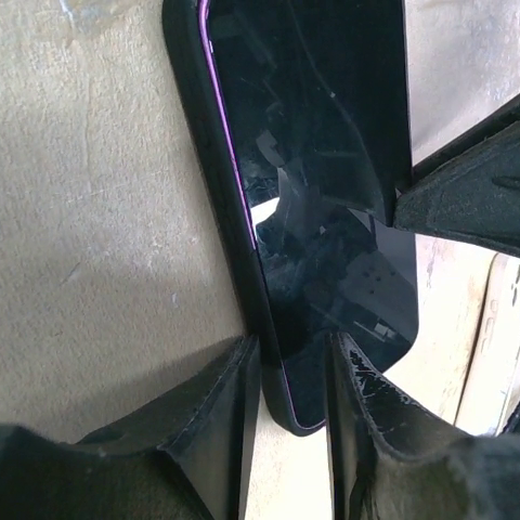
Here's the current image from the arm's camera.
1. Is the arm lined up on the phone near (289, 65), give or take 4 cm? Write 1 for yes and 0 for no.
0
2. Determine the axial distance between the fingertips and the phone near (289, 65). [centimeters] Digits only.
3.9
